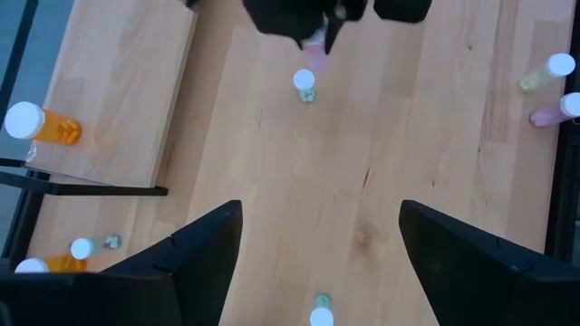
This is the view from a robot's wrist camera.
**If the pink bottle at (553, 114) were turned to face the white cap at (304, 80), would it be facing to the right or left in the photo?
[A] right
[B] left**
B

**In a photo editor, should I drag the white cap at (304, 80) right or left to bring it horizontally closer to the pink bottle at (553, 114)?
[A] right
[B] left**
A

